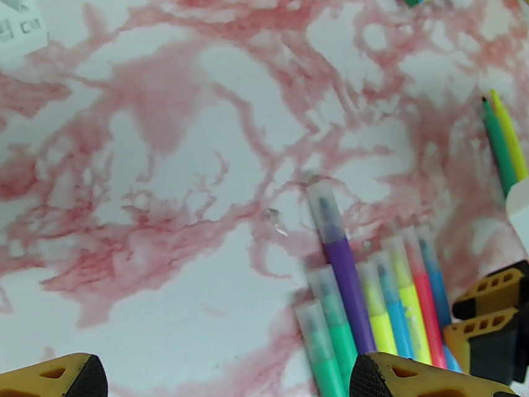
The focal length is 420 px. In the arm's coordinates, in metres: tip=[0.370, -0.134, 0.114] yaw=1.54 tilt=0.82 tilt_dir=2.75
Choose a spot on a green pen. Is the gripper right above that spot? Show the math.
Green pen: at (310, 314)
Where the gripper would land: (122, 324)
Offset right in the image: about 0.103 m
Offset up in the image: about 0.002 m
Image right, in the arm's axes = (cos(yaw), sin(yaw)) = (cos(1.54), sin(1.54)) = (0.031, 1.000)
Image up, in the arm's axes = (-sin(yaw), cos(yaw)) = (-1.000, 0.031)
Move = offset right * image right + offset up * image up = 0.103 * (0.031, 1.000) + 0.002 * (-1.000, 0.031) = (0.001, 0.103) m
New position = tip + move = (0.370, -0.134) + (0.001, 0.103) = (0.371, -0.031) m
Distance to move = sqrt(0.001^2 + 0.103^2) = 0.103 m
Lined up (within 0.02 m)? 0.103 >= 0.02, so no
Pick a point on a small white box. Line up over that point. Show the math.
Small white box: at (8, 4)
Where the gripper would land: (122, 324)
Offset right in the image: about -0.077 m
Offset up in the image: about 0.154 m
Image right, in the arm's axes = (cos(yaw), sin(yaw)) = (cos(1.54), sin(1.54)) = (0.031, 1.000)
Image up, in the arm's axes = (-sin(yaw), cos(yaw)) = (-1.000, 0.031)
Move = offset right * image right + offset up * image up = -0.077 * (0.031, 1.000) + 0.154 * (-1.000, 0.031) = (-0.156, -0.072) m
New position = tip + move = (0.370, -0.134) + (-0.156, -0.072) = (0.214, -0.206) m
Distance to move = sqrt((-0.156)^2 + (-0.072)^2) = 0.172 m
Lined up before the move (within 0.02 m)? 0.172 >= 0.02, so no
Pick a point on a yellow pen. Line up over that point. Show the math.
Yellow pen: at (513, 147)
Where the gripper would land: (122, 324)
Offset right in the image: about 0.384 m
Offset up in the image: about 0.140 m
Image right, in the arm's axes = (cos(yaw), sin(yaw)) = (cos(1.54), sin(1.54)) = (0.031, 1.000)
Image up, in the arm's axes = (-sin(yaw), cos(yaw)) = (-1.000, 0.031)
Move = offset right * image right + offset up * image up = 0.384 * (0.031, 1.000) + 0.140 * (-1.000, 0.031) = (-0.128, 0.388) m
New position = tip + move = (0.370, -0.134) + (-0.128, 0.388) = (0.242, 0.254) m
Distance to move = sqrt((-0.128)^2 + 0.388^2) = 0.409 m
Lined up before the move (within 0.02 m)? 0.409 >= 0.02, so no
